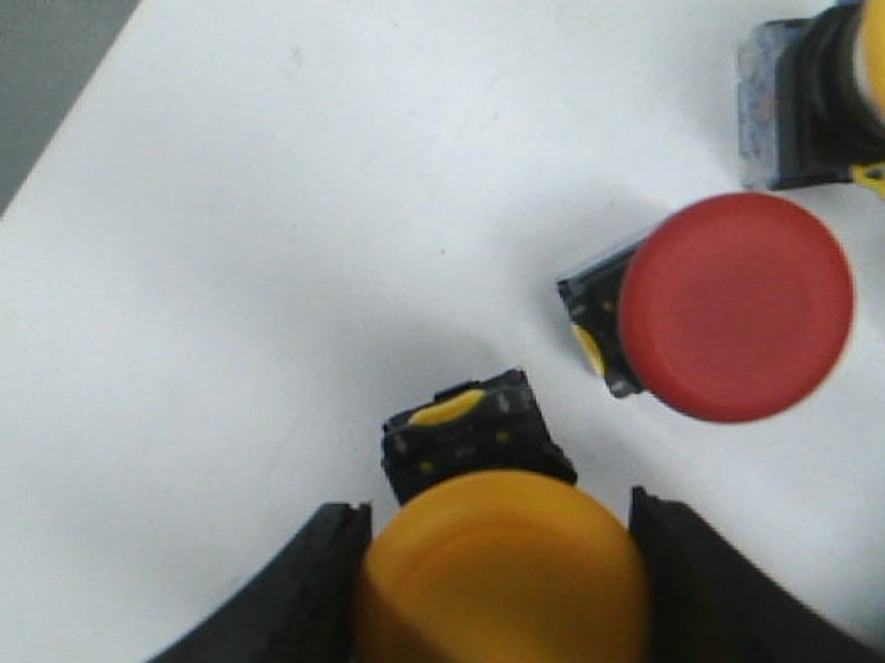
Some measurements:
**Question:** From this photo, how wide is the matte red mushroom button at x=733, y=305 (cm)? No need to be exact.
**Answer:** 4 centimetres

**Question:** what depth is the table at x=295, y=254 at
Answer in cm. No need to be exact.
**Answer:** 20 centimetres

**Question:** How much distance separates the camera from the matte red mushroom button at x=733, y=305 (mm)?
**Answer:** 133 millimetres

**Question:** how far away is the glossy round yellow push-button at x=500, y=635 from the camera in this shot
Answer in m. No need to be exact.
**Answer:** 0.11 metres

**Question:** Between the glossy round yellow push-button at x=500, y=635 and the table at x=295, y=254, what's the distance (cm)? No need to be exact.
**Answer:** 12 centimetres

